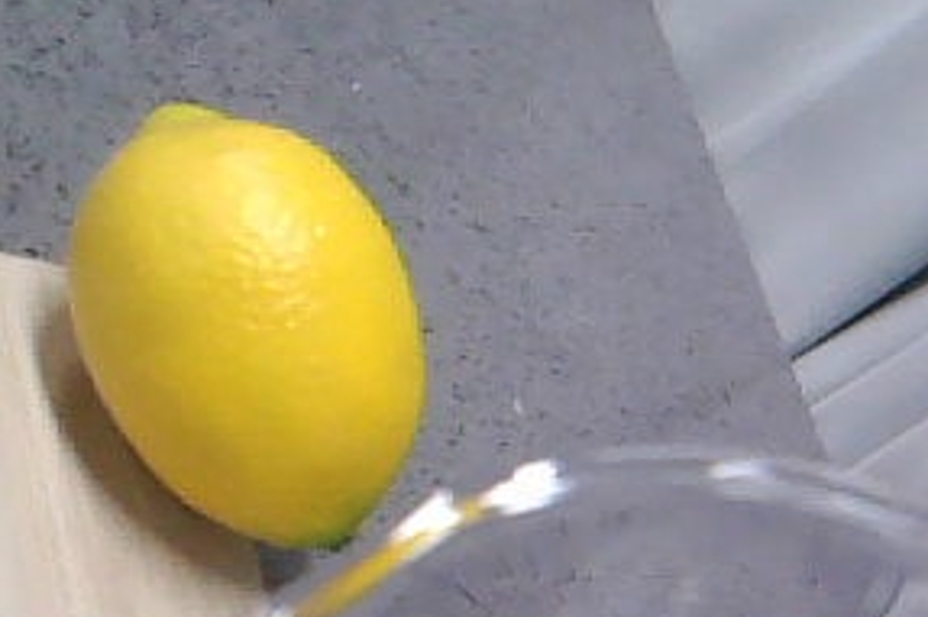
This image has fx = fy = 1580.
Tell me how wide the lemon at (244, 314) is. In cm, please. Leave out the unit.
7.6
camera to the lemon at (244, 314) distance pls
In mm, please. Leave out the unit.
284
